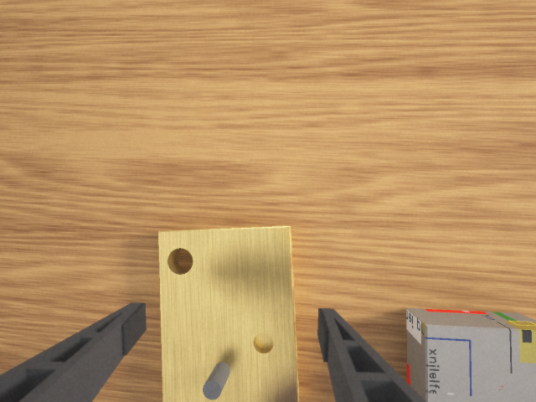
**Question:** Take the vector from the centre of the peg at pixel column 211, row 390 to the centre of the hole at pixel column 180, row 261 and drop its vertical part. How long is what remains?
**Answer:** 63 mm

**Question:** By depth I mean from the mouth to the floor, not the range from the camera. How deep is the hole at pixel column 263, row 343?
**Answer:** 6 mm

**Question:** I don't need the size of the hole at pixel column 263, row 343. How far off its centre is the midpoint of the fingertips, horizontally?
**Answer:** 29 mm

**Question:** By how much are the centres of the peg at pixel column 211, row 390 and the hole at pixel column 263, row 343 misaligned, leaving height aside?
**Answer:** 27 mm

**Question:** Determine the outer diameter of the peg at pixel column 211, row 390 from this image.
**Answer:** 9 mm

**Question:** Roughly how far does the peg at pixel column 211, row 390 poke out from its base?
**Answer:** 20 mm

